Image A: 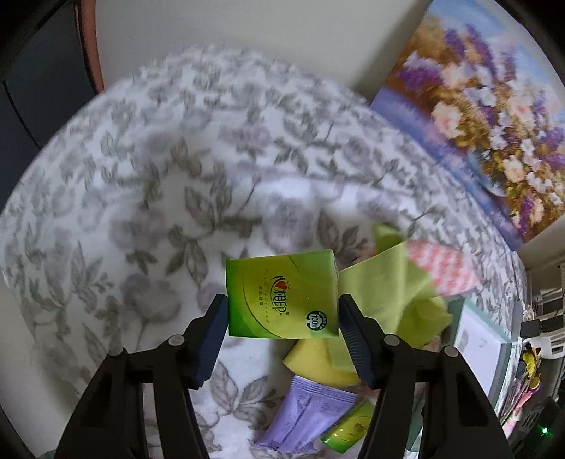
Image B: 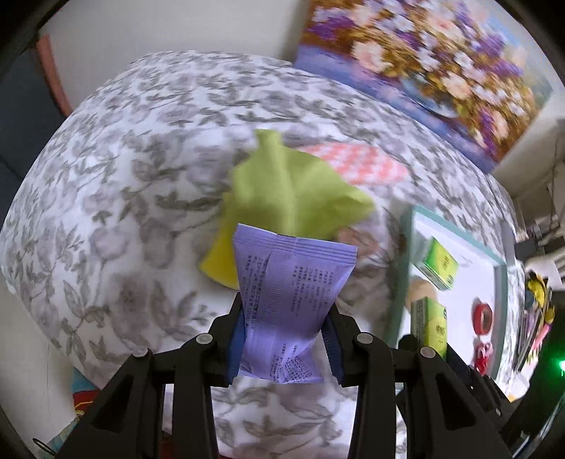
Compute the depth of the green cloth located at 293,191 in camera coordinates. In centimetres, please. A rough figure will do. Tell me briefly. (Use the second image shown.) It's roughly 18cm from the lens.
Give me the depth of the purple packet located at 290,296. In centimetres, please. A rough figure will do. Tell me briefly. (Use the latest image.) I'd say 10cm.
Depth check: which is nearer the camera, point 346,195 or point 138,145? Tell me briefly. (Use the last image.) Point 346,195 is closer.
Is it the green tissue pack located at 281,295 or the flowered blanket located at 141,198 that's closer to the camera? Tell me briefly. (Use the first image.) Going with the green tissue pack.
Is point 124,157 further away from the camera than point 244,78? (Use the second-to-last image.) No
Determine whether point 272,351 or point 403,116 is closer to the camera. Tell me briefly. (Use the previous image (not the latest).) Point 272,351 is closer.
